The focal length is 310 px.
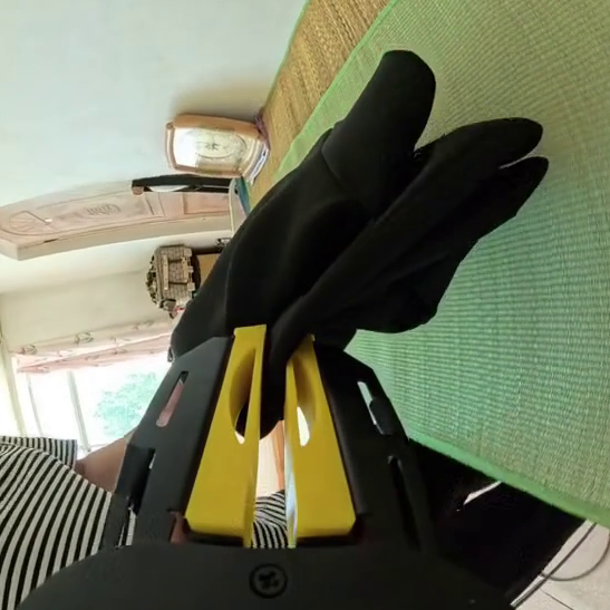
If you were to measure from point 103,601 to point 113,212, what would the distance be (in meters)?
2.245

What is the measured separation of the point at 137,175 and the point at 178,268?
131.5cm

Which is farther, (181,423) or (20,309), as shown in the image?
(20,309)

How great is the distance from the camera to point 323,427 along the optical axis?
7.8cm

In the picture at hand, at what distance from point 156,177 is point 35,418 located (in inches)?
136.11

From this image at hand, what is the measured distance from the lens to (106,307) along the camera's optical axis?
298.8cm

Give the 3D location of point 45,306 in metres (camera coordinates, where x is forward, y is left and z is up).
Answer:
(2.764, 2.909, 0.065)

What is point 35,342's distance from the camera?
2.686 metres

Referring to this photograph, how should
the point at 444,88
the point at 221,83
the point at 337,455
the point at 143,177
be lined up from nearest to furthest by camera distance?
the point at 337,455 < the point at 444,88 < the point at 221,83 < the point at 143,177

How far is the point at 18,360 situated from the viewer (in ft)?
8.532

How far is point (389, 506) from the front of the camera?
5.9cm

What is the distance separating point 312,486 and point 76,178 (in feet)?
5.300

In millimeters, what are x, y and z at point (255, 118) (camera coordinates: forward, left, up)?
(1061, 168, 701)

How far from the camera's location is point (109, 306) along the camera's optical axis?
2.999 meters

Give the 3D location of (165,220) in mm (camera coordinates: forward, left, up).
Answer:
(2205, 1048, 669)

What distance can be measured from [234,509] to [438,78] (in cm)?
48.7

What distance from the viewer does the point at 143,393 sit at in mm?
3219

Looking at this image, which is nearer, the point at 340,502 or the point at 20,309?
the point at 340,502

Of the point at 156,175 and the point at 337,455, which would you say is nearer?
the point at 337,455

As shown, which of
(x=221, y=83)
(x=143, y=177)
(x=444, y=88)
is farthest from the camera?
(x=143, y=177)

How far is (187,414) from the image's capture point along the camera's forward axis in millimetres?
76

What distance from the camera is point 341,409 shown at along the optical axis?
8.4 centimetres

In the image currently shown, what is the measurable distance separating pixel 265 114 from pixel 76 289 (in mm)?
3084
